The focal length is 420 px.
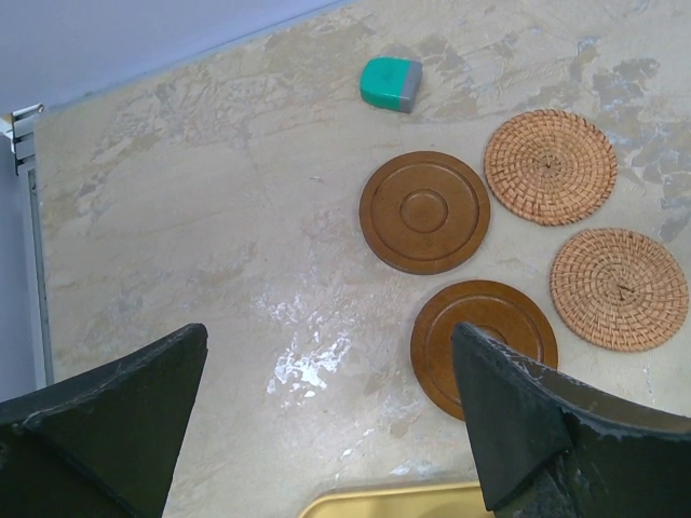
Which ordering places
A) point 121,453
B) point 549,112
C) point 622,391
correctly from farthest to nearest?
point 549,112, point 622,391, point 121,453

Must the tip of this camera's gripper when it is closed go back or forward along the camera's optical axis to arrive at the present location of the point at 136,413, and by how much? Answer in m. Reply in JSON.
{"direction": "back", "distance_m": 0.050}

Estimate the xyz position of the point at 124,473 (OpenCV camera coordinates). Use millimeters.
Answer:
(-51, 47, 93)

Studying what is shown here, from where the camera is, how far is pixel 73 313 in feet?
1.269

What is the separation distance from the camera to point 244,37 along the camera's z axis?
0.449 metres

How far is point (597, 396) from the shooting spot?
3.30 inches

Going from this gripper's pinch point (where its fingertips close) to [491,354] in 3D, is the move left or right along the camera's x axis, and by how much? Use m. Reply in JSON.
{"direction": "right", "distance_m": 0.045}

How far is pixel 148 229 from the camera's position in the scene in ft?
1.309

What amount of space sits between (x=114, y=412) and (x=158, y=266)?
32.6 centimetres

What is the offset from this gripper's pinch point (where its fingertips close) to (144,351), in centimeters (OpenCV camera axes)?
(-4.7, -0.1, -3.6)

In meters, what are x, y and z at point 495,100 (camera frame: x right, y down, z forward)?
(0.133, -0.149, 0.385)

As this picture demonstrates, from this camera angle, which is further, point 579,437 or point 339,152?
point 339,152

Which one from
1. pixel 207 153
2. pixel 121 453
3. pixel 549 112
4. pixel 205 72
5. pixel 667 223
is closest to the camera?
pixel 121 453

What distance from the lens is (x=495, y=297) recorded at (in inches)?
12.98

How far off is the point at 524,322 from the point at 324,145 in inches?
9.24

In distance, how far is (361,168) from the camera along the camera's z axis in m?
0.385

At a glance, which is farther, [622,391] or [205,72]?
[205,72]

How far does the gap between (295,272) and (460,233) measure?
0.144 metres

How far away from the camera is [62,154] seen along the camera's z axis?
0.438m

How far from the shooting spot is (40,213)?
1.387 feet

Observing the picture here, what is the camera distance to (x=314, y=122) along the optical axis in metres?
0.404

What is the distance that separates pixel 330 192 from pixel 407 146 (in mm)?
82

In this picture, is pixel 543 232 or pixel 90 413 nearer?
pixel 90 413

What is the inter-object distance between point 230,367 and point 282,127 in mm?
229

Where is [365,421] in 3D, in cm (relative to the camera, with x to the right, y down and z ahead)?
(1.1, 12.4, 32.7)

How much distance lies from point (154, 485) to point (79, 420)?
0.042 m

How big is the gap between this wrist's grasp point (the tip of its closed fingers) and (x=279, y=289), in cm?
22.3
